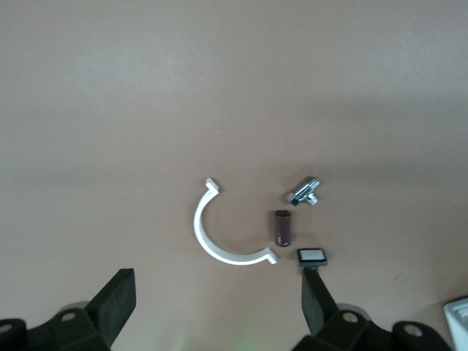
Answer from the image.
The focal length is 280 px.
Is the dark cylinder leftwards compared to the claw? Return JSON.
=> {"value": false}
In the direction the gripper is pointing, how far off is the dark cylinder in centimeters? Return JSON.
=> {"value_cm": 33.2}
